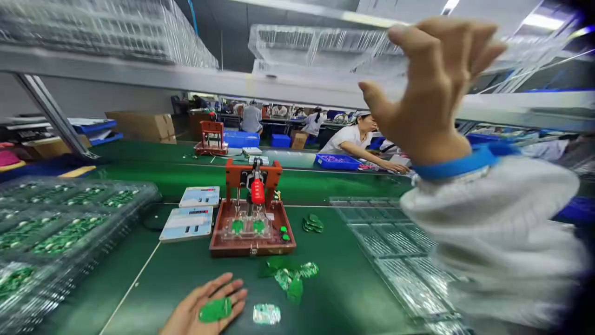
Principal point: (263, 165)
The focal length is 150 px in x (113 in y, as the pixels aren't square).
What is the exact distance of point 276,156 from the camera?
1.152 m

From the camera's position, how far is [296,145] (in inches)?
140.56

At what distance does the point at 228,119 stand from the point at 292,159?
3.789 meters

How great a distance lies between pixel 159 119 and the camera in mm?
2007

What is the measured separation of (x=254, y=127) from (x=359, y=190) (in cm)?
304.3

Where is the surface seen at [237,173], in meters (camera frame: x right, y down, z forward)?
(-0.056, 0.022, 0.315)

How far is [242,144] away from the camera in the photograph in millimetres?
1987

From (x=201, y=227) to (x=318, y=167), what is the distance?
0.865 meters

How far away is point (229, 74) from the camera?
311mm

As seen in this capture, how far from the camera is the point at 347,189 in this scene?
1.232 metres

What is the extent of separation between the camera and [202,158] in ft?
4.062

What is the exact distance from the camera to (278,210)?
46.9cm

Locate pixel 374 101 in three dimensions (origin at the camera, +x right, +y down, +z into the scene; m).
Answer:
(0.120, -0.093, 0.157)

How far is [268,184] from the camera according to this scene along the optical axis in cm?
34.2

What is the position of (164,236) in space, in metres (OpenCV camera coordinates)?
(-0.251, 0.236, 0.364)
